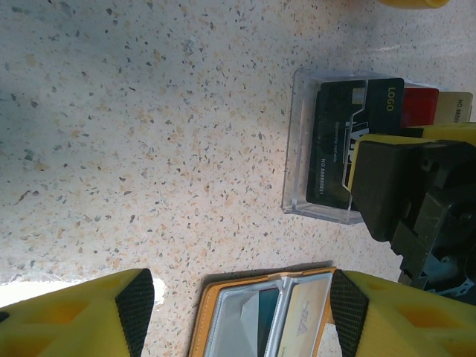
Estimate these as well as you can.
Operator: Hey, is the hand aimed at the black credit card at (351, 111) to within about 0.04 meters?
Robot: No
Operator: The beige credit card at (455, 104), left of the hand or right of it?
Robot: From what I can see, right.
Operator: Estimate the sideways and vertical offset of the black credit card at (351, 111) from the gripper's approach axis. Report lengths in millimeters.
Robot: It's 75 millimeters right and 23 millimeters up in the gripper's frame.
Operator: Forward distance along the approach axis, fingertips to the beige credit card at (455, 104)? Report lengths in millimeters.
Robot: That'd be 158 millimeters.
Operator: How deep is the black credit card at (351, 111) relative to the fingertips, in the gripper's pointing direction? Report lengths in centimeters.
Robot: 13.4 centimeters or so.
